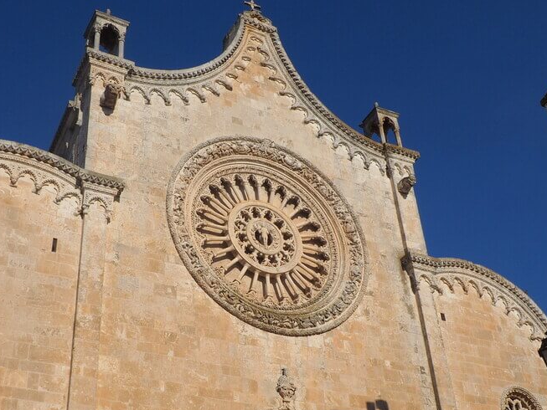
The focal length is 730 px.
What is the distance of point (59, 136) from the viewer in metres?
19.8

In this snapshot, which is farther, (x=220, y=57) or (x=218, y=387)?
(x=220, y=57)

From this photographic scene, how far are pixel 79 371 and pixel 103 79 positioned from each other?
753 centimetres

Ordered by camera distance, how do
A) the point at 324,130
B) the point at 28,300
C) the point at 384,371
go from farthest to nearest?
the point at 324,130
the point at 384,371
the point at 28,300

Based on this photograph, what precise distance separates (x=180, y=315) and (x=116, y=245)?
200cm

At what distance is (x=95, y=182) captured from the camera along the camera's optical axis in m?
15.6

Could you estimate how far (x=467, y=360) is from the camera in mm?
18870

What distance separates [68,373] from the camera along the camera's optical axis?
13079 millimetres

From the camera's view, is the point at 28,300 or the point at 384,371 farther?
the point at 384,371

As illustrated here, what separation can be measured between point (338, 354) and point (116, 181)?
6392 mm

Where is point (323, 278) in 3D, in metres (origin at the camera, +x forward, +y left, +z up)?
(18.33, -1.24, -1.83)

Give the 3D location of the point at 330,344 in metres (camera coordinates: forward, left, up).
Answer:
(16.91, -1.31, -3.21)

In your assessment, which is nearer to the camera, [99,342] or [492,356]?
[99,342]

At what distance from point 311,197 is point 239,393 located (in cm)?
628

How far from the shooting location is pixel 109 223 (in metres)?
15.4

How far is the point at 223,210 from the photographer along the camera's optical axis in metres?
17.9

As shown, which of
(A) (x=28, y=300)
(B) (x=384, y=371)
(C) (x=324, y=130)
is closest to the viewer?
(A) (x=28, y=300)

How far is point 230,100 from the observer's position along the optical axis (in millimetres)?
19561

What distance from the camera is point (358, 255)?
19.0m

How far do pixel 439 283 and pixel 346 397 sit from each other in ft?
16.5

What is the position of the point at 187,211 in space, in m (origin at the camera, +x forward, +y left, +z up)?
(16.86, 1.99, -0.14)

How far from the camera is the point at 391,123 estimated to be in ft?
75.5

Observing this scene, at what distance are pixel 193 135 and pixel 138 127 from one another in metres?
1.46
